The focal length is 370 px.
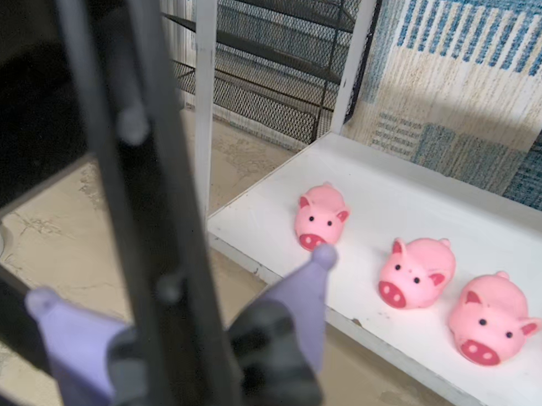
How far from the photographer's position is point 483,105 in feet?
1.902

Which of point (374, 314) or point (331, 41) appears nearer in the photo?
point (374, 314)

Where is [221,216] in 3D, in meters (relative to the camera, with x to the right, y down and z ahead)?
(-0.037, 0.010, 0.267)

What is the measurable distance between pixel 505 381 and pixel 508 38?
18.49 inches

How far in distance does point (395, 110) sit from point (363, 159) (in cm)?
31.4

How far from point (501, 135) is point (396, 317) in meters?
0.457

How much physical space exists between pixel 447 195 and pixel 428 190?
1.4cm

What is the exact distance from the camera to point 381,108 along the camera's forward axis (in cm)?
64.9

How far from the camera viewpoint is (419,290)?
21.3 centimetres

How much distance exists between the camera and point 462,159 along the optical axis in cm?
61.6

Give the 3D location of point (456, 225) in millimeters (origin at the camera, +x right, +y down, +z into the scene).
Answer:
(130, 17, 298)

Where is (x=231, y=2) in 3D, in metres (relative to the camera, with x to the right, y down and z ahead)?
(-0.079, -0.336, 0.703)

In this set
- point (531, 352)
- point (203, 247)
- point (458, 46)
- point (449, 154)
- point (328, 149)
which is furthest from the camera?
point (449, 154)

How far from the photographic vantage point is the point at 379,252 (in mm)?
260

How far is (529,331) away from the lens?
0.195m

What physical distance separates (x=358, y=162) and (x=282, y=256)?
0.146 m

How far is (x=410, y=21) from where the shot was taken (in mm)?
588

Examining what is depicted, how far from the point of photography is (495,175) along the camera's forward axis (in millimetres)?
601

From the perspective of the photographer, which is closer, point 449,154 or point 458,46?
point 458,46

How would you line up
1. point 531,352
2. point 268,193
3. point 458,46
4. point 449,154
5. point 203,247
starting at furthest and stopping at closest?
1. point 449,154
2. point 458,46
3. point 268,193
4. point 531,352
5. point 203,247

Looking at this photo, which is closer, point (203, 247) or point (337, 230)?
point (203, 247)

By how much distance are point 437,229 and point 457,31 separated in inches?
14.78

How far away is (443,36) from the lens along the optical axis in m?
0.574
